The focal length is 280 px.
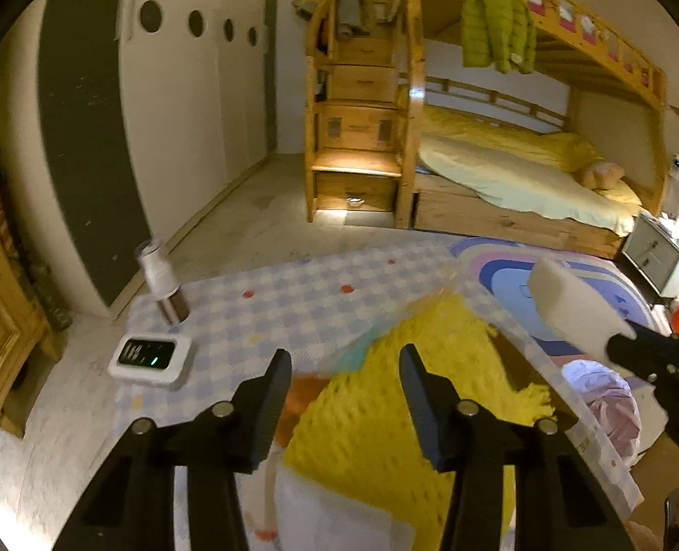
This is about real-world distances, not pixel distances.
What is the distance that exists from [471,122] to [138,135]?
2.285 metres

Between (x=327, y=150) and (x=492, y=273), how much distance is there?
103.4cm

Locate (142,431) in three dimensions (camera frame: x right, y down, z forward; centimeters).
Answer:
(-5.6, 4.3, 5.6)

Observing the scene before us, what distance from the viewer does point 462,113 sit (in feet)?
6.794

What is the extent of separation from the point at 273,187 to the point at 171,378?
1.719m

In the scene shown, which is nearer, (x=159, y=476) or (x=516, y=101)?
(x=159, y=476)

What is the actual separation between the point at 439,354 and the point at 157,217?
1264mm

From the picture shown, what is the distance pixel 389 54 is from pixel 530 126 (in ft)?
5.071

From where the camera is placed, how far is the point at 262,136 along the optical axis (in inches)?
81.10

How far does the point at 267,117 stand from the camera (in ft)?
6.829

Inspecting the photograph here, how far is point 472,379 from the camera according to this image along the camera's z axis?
115 mm

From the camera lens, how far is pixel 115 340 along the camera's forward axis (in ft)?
2.427

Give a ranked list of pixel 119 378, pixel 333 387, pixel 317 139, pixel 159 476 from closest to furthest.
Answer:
pixel 159 476 < pixel 333 387 < pixel 119 378 < pixel 317 139

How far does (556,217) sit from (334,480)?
157.0 cm

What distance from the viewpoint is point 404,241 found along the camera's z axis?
1241 mm

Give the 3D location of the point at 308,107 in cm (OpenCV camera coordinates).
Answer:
(-13.2, -70.3, 102.7)

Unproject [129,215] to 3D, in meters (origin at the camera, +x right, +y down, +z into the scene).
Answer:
(-0.802, -0.240, 0.846)

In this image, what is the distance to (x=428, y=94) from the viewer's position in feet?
6.628

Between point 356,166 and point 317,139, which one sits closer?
point 356,166

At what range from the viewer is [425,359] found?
0.127m

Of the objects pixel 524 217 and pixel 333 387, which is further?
pixel 524 217

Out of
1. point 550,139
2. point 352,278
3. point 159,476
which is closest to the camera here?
point 159,476

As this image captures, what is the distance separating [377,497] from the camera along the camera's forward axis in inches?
3.91
